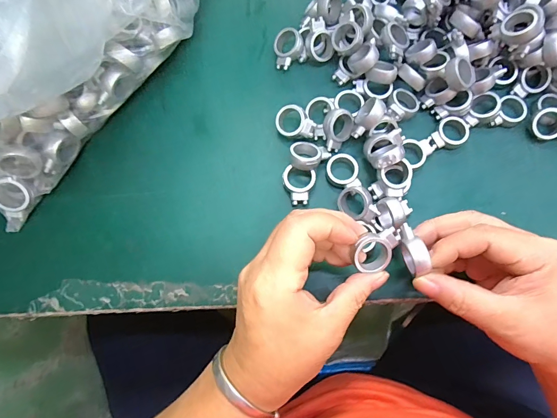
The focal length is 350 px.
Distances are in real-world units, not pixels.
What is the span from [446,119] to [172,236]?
245 mm

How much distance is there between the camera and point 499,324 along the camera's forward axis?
0.192 meters

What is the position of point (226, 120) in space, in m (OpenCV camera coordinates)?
(-0.044, -0.077, 0.307)

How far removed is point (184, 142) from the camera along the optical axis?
0.303 meters

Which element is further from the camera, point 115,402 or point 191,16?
point 115,402

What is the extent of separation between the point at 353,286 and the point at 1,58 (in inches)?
9.70

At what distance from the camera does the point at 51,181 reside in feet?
0.948

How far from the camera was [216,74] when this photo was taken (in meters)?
0.318

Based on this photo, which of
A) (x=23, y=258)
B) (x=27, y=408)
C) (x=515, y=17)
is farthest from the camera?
(x=27, y=408)

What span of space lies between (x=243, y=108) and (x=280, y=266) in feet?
0.572

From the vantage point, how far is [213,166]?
0.298 meters

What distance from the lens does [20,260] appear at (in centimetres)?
29.4

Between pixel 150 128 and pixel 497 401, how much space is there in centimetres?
43.8

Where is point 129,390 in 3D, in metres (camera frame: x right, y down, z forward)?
(-0.183, 0.226, 0.456)

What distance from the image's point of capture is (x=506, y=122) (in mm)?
283

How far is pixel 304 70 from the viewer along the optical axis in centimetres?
31.1

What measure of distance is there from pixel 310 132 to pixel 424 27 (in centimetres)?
14.7

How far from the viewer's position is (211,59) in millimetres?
321

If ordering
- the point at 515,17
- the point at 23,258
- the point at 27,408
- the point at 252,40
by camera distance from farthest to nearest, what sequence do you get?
the point at 27,408 > the point at 252,40 > the point at 23,258 > the point at 515,17

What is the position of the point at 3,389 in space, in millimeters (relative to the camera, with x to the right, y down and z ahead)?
(-710, 469, 987)

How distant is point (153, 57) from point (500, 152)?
0.299 metres

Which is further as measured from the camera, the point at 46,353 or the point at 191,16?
the point at 46,353

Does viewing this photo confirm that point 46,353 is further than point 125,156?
Yes
